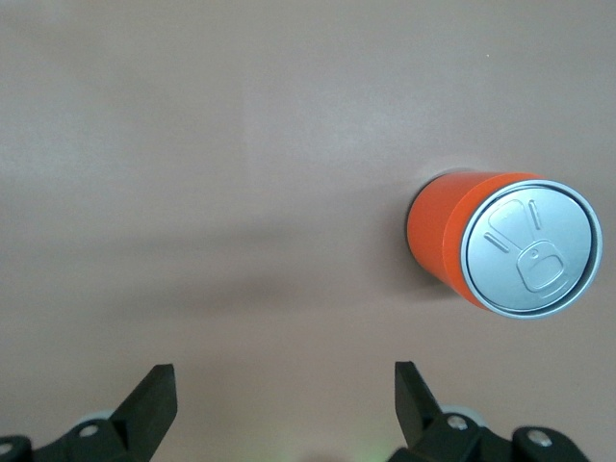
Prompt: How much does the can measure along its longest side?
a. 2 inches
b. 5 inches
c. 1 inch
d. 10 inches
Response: d.

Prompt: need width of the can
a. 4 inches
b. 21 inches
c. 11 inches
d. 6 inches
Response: d.

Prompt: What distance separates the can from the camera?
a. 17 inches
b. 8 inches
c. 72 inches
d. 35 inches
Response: a.

